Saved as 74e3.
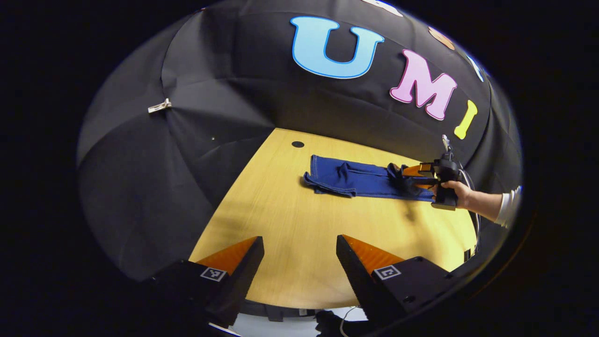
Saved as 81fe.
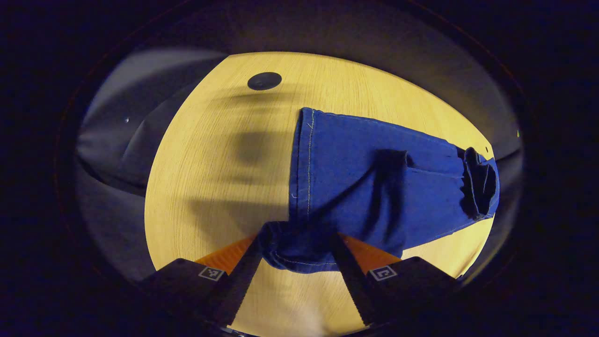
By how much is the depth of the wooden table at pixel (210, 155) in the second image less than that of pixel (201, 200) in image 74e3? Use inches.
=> 14.6
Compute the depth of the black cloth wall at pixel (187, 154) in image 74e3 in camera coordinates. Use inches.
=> 17.7
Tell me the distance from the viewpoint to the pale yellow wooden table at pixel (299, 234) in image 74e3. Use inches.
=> 11.8
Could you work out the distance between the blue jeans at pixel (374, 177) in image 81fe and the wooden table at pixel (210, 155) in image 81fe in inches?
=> 7.5
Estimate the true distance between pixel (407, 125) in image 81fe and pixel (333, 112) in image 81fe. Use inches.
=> 5.1
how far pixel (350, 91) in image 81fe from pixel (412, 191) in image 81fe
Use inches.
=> 7.3
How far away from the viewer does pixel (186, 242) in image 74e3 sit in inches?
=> 16.4
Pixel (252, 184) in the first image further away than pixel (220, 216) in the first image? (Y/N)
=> Y.
